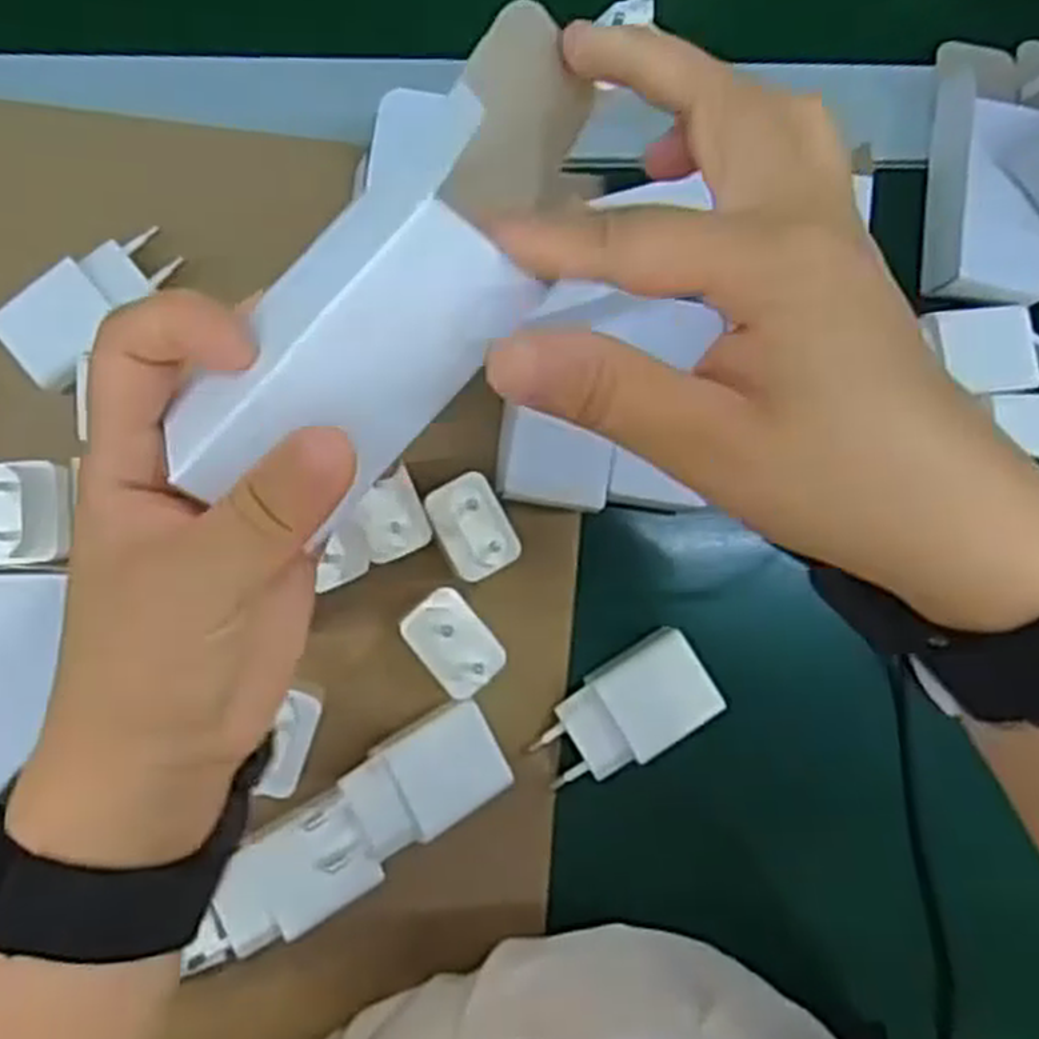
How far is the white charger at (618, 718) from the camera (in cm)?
45.5
